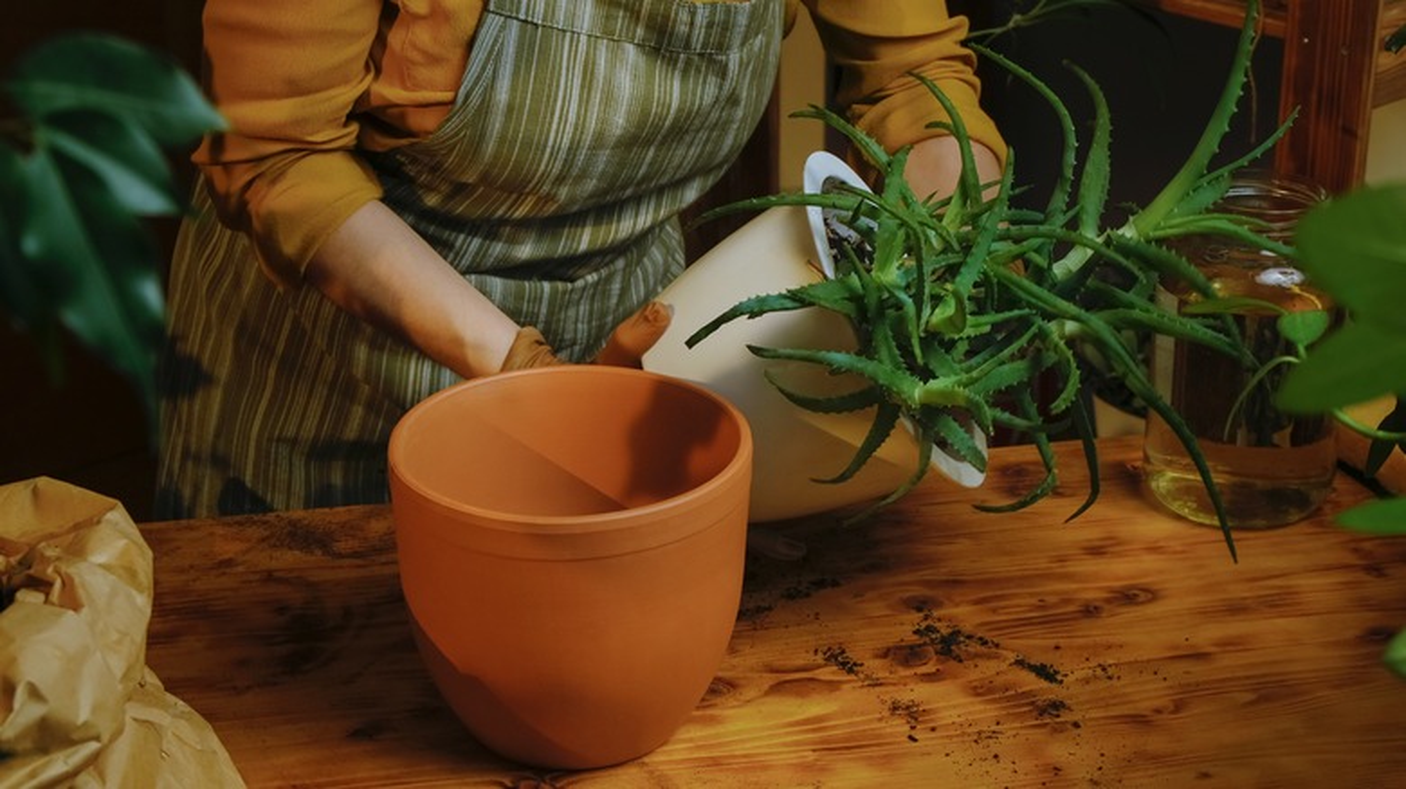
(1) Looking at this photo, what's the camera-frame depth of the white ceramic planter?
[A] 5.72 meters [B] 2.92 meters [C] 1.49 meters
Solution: C
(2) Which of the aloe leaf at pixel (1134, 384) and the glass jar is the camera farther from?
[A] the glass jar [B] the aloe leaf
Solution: A
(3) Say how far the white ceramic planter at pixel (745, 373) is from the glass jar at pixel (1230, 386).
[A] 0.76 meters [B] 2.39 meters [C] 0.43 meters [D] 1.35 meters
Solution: C
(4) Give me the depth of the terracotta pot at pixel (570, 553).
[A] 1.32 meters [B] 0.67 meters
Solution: A
